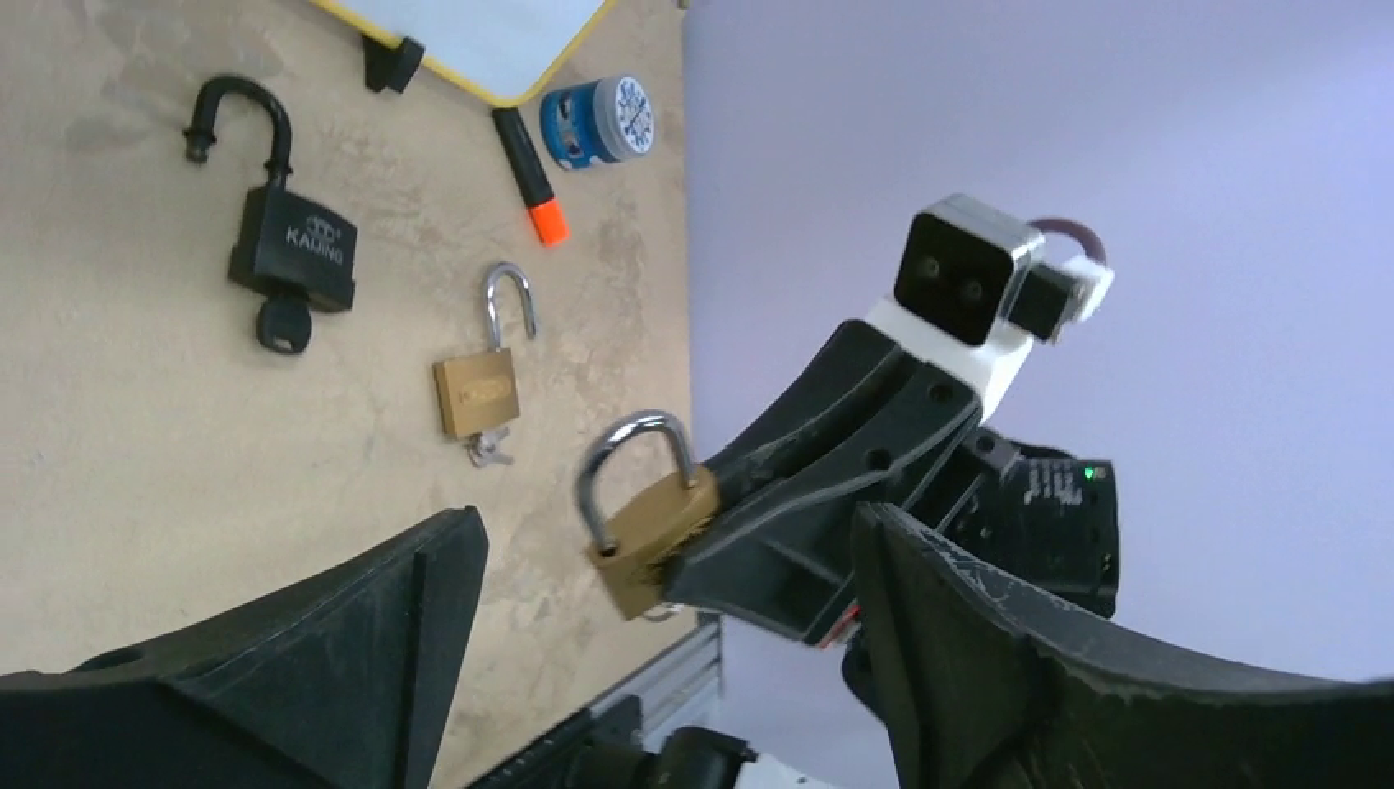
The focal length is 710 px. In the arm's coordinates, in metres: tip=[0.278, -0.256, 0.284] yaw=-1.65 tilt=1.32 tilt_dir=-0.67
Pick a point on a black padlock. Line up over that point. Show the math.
Black padlock: pixel (293, 253)
Going straight down, the gripper lands at: (3, 497)
Error right in the picture ≈ 0.086 m
Error up in the picture ≈ 0.114 m
Picture right, in the arm's axes = (cos(yaw), sin(yaw)) = (cos(-1.65), sin(-1.65)) = (-0.079, -0.997)
Picture up, in the arm's axes = (-sin(yaw), cos(yaw)) = (0.997, -0.079)
Move = error right × picture right + error up × picture up = 0.086 × (-0.079, -0.997) + 0.114 × (0.997, -0.079) = (0.107, -0.095) m
Target = tip + move = (0.278, -0.256) + (0.107, -0.095) = (0.385, -0.351) m
Length of the move = √(0.107² + (-0.095)²) = 0.143 m
Lined up already (within 0.02 m)? 0.143 ≥ 0.02, so no
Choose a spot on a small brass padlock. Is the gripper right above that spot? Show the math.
Small brass padlock: pixel (477, 382)
Going straight down, the gripper lands at: (3, 497)
Error right in the picture ≈ 0.228 m
Error up in the picture ≈ 0.069 m
Picture right, in the arm's axes = (cos(yaw), sin(yaw)) = (cos(-1.65), sin(-1.65)) = (-0.079, -0.997)
Picture up, in the arm's axes = (-sin(yaw), cos(yaw)) = (0.997, -0.079)
Move = error right × picture right + error up × picture up = 0.228 × (-0.079, -0.997) + 0.069 × (0.997, -0.079) = (0.051, -0.233) m
Target = tip + move = (0.278, -0.256) + (0.051, -0.233) = (0.329, -0.489) m
Length of the move = √(0.051² + (-0.233)²) = 0.239 m
Lined up (within 0.02 m)? 0.239 ≥ 0.02, so no
